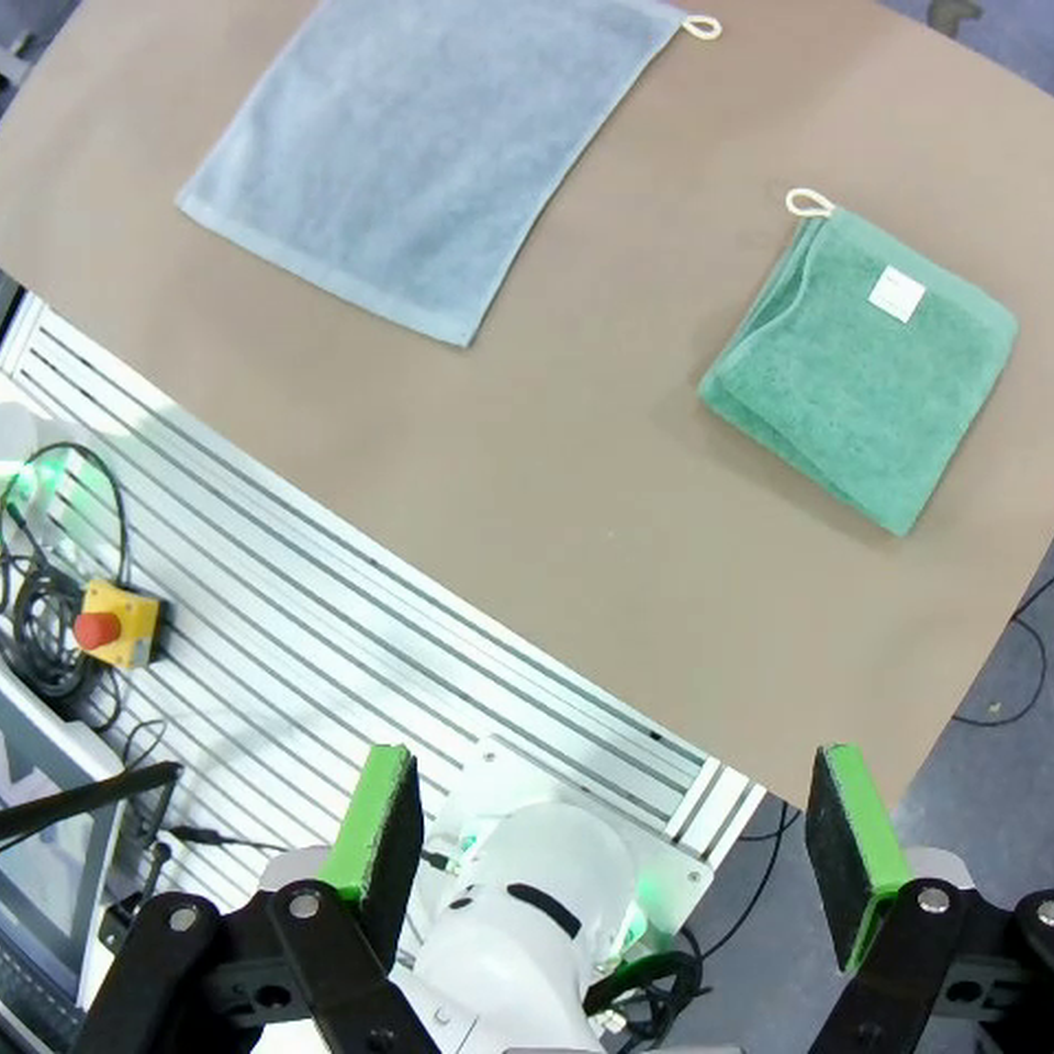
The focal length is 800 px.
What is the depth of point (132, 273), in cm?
61.5
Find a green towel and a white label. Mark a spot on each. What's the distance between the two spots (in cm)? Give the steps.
Green towel: pixel (864, 396), depth: about 50.6 cm
White label: pixel (896, 295), depth: about 51.1 cm
Gap in the image plane: about 8.0 cm
Depth gap = 51.1 - 50.6 = 0.5 cm
Distance = sqrt(gap in the image plane^2 + depth gap^2) = sqrt(8.0^2 + 0.5^2) = 8.0 cm
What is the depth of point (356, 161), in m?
0.59
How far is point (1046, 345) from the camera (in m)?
0.52
